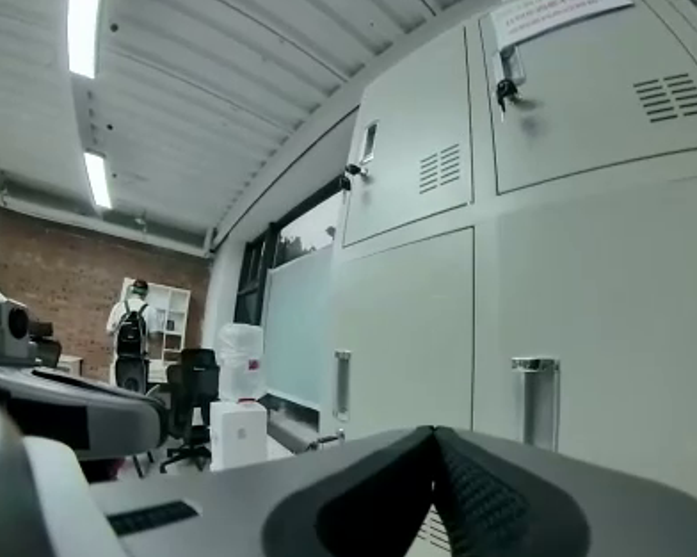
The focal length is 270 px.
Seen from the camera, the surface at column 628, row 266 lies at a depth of 138 mm.
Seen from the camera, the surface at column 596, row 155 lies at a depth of 174 mm.
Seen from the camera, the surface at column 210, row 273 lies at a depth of 4710 mm.
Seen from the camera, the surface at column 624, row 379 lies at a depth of 123 mm.
